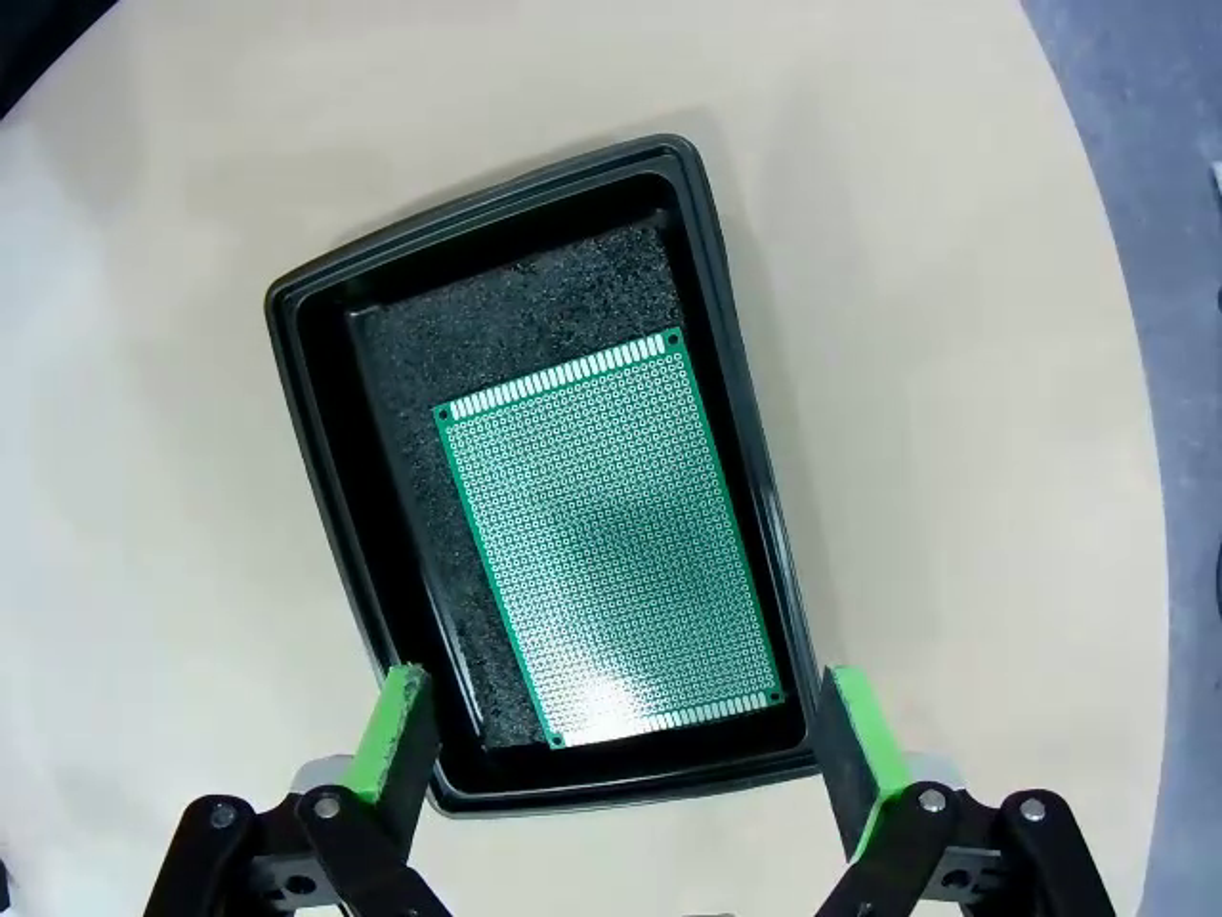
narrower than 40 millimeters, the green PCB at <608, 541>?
No
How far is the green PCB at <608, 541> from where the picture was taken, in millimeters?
209 millimeters.
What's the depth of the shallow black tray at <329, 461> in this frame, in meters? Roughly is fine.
0.20 meters, roughly.
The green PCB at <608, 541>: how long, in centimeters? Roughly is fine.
I'd guess 12 centimeters.
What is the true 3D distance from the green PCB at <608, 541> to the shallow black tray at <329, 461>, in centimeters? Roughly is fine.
Approximately 9 centimeters.
